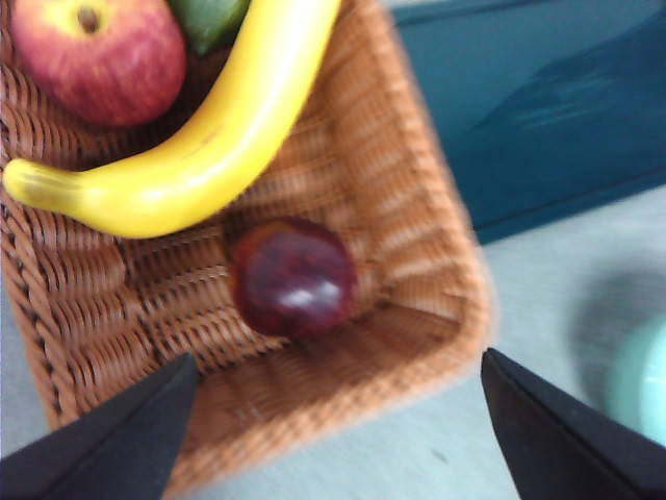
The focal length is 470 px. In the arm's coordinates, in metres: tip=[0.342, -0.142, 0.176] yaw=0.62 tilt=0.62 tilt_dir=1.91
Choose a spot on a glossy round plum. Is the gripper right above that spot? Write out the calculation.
Glossy round plum: at (292, 277)
Where the gripper would land: (299, 363)
Gap right in the picture ≈ -0.008 m
Gap up in the picture ≈ 0.035 m
Picture right, in the arm's axes = (cos(yaw), sin(yaw)) = (cos(0.62), sin(0.62)) = (0.814, 0.581)
Picture up, in the arm's axes = (-sin(yaw), cos(yaw)) = (-0.581, 0.814)
Move = gap right × picture right + gap up × picture up = -0.008 × (0.814, 0.581) + 0.035 × (-0.581, 0.814) = (-0.027, 0.024) m
Goal = tip + move = (0.342, -0.142) + (-0.027, 0.024) = (0.315, -0.118) m
Length of the move = √((-0.027)² + 0.024²) = 0.036 m
Lined up (within 0.02 m)? 0.036 ≥ 0.02, so no
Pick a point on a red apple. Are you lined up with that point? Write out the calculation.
Red apple: at (99, 53)
Where the gripper would land: (299, 363)
Gap right in the picture ≈ -0.090 m
Gap up in the picture ≈ 0.126 m
Picture right, in the arm's axes = (cos(yaw), sin(yaw)) = (cos(0.62), sin(0.62)) = (0.814, 0.581)
Picture up, in the arm's axes = (-sin(yaw), cos(yaw)) = (-0.581, 0.814)
Move = gap right × picture right + gap up × picture up = -0.090 × (0.814, 0.581) + 0.126 × (-0.581, 0.814) = (-0.146, 0.050) m
Goal = tip + move = (0.342, -0.142) + (-0.146, 0.050) = (0.196, -0.092) m
Length of the move = √((-0.146)² + 0.050²) = 0.154 m
Lined up (within 0.02 m)? 0.154 ≥ 0.02, so no
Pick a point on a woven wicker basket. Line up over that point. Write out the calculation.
Woven wicker basket: at (416, 208)
Where the gripper would land: (299, 363)
Gap right in the picture ≈ 0.057 m
Gap up in the picture ≈ 0.076 m
Picture right, in the arm's axes = (cos(yaw), sin(yaw)) = (cos(0.62), sin(0.62)) = (0.814, 0.581)
Picture up, in the arm's axes = (-sin(yaw), cos(yaw)) = (-0.581, 0.814)
Move = gap right × picture right + gap up × picture up = 0.057 × (0.814, 0.581) + 0.076 × (-0.581, 0.814) = (0.002, 0.095) m
Goal = tip + move = (0.342, -0.142) + (0.002, 0.095) = (0.344, -0.047) m
Length of the move = √(0.002² + 0.095²) = 0.095 m
Lined up before the move (within 0.02 m)? 0.095 ≥ 0.02, so no
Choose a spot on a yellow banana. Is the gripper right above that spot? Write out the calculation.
Yellow banana: at (209, 136)
Where the gripper would land: (299, 363)
Gap right in the picture ≈ -0.047 m
Gap up in the picture ≈ 0.105 m
Picture right, in the arm's axes = (cos(yaw), sin(yaw)) = (cos(0.62), sin(0.62)) = (0.814, 0.581)
Picture up, in the arm's axes = (-sin(yaw), cos(yaw)) = (-0.581, 0.814)
Move = gap right × picture right + gap up × picture up = -0.047 × (0.814, 0.581) + 0.105 × (-0.581, 0.814) = (-0.099, 0.058) m
Goal = tip + move = (0.342, -0.142) + (-0.099, 0.058) = (0.243, -0.084) m
Length of the move = √((-0.099)² + 0.058²) = 0.115 m
Lined up (within 0.02 m)? 0.115 ≥ 0.02, so no
